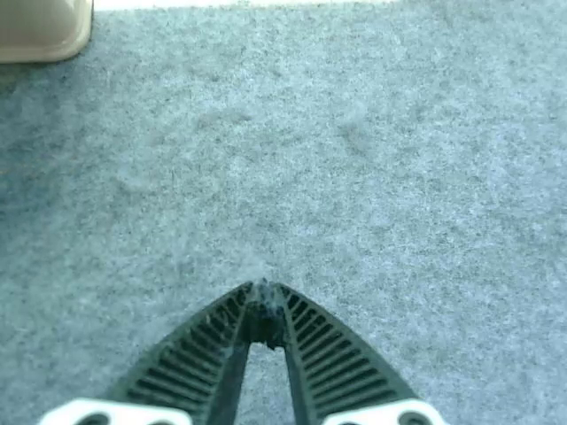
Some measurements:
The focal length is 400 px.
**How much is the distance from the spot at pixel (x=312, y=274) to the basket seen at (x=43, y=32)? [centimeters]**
17.0 cm.

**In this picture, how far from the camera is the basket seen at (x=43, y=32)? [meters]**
0.189 m.

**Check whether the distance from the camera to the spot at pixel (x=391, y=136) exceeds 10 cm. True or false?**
True.

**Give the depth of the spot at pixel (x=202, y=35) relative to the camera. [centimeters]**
21.6 cm.

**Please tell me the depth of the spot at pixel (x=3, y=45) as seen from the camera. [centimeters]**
19.1 cm.

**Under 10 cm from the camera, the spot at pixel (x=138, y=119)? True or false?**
False.

